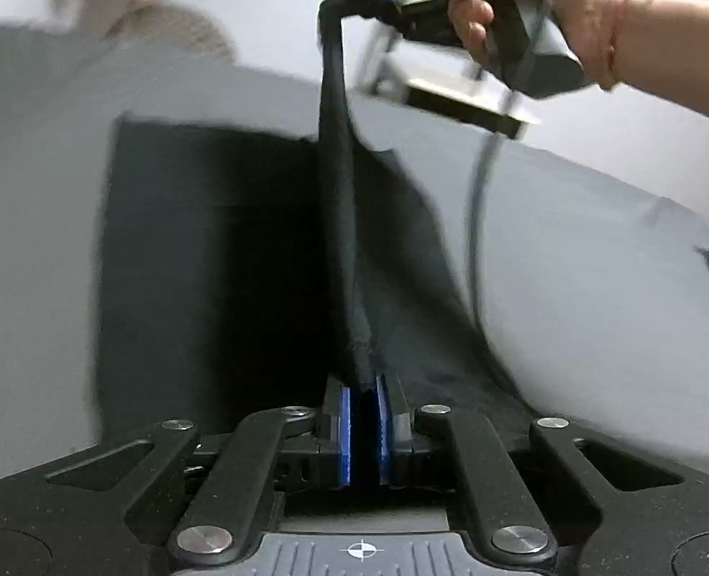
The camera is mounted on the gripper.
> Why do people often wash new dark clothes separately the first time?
The dye can run and stain lighter clothes.
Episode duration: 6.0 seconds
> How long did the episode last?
The episode lasted 6.0 seconds.
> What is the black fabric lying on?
A grey covered surface
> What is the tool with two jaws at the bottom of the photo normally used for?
Gripping and holding things
> The spot at pixel (x=628, y=171) — depth? Round it. Tell me briefly.
The camera is 209 cm from the spot at pixel (x=628, y=171).
> Checking: how far is the spot at pixel (x=177, y=195) from my camera right now? Round it. Tell me briefly.
The camera is 34 cm from the spot at pixel (x=177, y=195).
> What's the depth of the spot at pixel (x=663, y=275) in this frame? Round it. Tell me briefly.
It's roughly 53 cm from the lens.
> Of the spot at pixel (x=664, y=250) and the black garment near (x=218, y=260), which has the smaller depth? Tell me briefly.
Going with the black garment near (x=218, y=260).
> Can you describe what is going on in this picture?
A gripper is pinching a piece of black fabric over a grey surface while a person's hand holds a device at the fabric's raised end.
